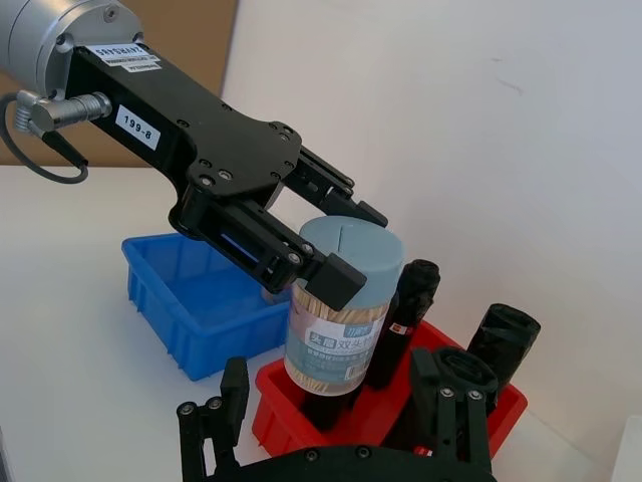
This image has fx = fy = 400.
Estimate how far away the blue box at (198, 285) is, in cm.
47.4
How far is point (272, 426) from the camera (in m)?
0.330
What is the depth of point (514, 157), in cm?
47.8
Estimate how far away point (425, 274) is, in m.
0.393
